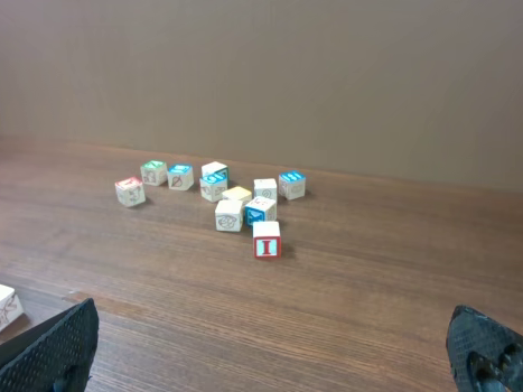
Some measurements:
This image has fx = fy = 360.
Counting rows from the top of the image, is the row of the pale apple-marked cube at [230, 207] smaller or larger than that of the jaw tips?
Smaller

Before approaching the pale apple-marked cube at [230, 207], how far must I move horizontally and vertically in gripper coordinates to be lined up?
Left by 2.2 in / down by 5.5 in

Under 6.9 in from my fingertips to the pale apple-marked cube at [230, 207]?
No

